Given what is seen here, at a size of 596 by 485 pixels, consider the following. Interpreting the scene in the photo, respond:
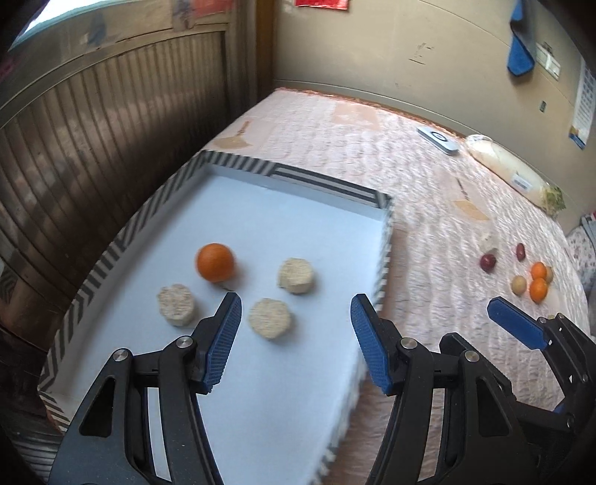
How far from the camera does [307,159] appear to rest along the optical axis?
30.6 centimetres

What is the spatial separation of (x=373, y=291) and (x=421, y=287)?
59mm

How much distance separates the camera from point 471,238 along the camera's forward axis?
0.24 meters

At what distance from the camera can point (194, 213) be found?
0.23 meters

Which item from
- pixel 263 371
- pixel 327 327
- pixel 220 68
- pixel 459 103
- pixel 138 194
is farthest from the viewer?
pixel 459 103

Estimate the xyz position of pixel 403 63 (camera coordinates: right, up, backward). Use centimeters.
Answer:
(34.5, 57.2, -49.8)

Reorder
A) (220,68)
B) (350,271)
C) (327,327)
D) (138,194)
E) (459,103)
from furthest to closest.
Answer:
(459,103) > (220,68) > (138,194) > (350,271) > (327,327)

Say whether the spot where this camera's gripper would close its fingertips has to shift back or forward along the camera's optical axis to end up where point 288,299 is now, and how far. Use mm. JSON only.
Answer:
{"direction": "forward", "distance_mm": 50}

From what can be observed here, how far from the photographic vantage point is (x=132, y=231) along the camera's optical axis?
18.1 centimetres

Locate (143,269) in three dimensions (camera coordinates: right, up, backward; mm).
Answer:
(-146, -25, -186)

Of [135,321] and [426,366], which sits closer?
[426,366]

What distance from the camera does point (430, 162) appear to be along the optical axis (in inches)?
13.44

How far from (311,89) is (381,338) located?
2.634ft

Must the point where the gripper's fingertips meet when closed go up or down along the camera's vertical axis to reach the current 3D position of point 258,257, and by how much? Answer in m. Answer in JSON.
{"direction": "up", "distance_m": 0.022}

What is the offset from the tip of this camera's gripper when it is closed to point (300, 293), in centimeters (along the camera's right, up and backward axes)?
(0.4, -0.4, -5.0)

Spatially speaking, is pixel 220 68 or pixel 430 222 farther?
pixel 220 68

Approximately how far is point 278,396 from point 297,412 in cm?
1.8

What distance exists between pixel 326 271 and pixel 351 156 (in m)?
0.21

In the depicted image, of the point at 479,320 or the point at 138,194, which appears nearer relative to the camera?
the point at 479,320

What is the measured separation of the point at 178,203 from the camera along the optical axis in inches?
9.22

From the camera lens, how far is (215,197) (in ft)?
0.81

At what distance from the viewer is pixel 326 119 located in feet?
1.33

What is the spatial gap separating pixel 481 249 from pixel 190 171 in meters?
0.38

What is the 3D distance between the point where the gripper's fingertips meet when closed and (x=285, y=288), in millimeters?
56

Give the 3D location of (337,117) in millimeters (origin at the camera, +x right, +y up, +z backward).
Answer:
(87, 258, -413)

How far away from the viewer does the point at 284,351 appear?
0.510 ft

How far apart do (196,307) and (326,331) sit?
0.348ft
